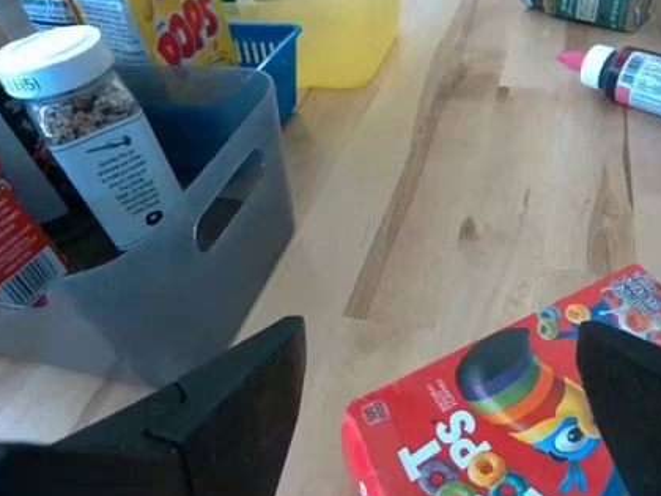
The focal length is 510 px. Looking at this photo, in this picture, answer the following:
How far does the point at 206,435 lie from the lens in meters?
0.07

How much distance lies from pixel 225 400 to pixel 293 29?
325 mm

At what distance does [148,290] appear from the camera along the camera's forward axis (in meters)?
0.19

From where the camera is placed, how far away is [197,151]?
1.008ft

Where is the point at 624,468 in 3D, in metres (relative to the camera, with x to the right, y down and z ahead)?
(0.052, 0.039, 0.083)

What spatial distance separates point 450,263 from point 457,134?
116mm

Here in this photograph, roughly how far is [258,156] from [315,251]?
0.204ft

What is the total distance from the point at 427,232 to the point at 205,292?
118mm

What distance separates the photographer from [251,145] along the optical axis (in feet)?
0.73

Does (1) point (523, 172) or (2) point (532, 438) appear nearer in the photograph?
(2) point (532, 438)

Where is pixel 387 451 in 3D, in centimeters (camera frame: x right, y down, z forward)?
(1.7, 6.1, 15.2)

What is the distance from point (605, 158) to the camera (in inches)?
11.20

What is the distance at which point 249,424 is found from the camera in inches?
3.11

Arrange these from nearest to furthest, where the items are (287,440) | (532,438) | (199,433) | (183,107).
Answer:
(199,433) → (287,440) → (532,438) → (183,107)

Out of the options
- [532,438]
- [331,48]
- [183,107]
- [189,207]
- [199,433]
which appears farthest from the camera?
[331,48]

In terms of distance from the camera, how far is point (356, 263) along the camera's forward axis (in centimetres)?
26.2

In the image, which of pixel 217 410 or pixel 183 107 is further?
pixel 183 107

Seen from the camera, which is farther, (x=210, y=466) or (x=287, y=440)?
(x=287, y=440)

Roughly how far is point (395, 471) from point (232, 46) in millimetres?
298

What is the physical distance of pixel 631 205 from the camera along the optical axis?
0.832 feet

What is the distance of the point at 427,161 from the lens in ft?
1.02

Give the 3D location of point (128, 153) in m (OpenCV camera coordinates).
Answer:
(-0.093, -0.044, 0.249)

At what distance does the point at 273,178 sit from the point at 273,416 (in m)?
0.17
